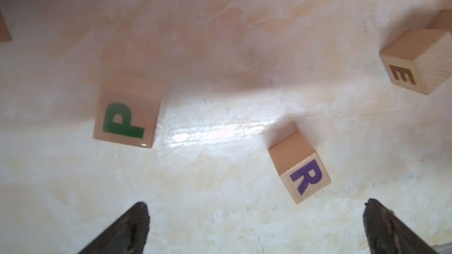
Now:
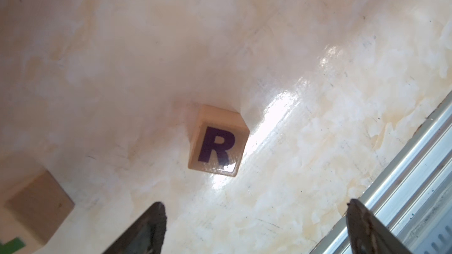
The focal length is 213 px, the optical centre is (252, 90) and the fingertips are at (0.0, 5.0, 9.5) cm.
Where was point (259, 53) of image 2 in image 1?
[355, 129]
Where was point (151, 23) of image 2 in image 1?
[319, 55]
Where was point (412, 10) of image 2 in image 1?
[447, 178]
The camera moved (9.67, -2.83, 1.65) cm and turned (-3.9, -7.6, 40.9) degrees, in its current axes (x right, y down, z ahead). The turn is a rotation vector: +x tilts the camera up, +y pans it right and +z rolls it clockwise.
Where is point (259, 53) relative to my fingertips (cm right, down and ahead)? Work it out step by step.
In image 1: (355, 129)
Lens distortion: small
With the camera's turn undone = (355, 129) rotated by (3.9, 7.6, -40.9) degrees = (386, 25)
Disparity in x = 386 - 259 = 127 px
Pixels from centre = 386 - 252 = 134 px
Depth = (focal length * move right - pixels from centre * move ahead) / disparity = (213 * 9.67 - 134 * 1.65) / 127 = (2059.71 - 221.1) / 127 = 1838.61 / 127 = 14.5 cm
Right of the camera: about 0.4 cm
Down from the camera: about -2.3 cm
Offset = (right, down, depth) - fingertips = (0.4, -2.3, 14.5) - (0.0, 5.0, 9.5) = (0.4, -7.3, 5.0) cm
Between the fingers? no
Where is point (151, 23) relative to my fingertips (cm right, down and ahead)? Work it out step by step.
In image 1: (319, 55)
Lens distortion: small
With the camera's turn undone = (319, 55) rotated by (3.9, 7.6, -40.9) degrees = (303, -8)
Disparity in x = 303 - 151 = 152 px
Pixels from centre = 303 - 252 = 51 px
Depth = (focal length * move right - pixels from centre * move ahead) / disparity = (213 * 9.67 - 51 * 1.65) / 152 = (2059.71 - 84.15) / 152 = 1975.56 / 152 = 13.0 cm
Right of the camera: about -6.2 cm
Down from the camera: about -3.8 cm
Offset = (right, down, depth) - fingertips = (-6.2, -3.8, 13.0) - (0.0, 5.0, 9.5) = (-6.2, -8.8, 3.5) cm
Between the fingers? no
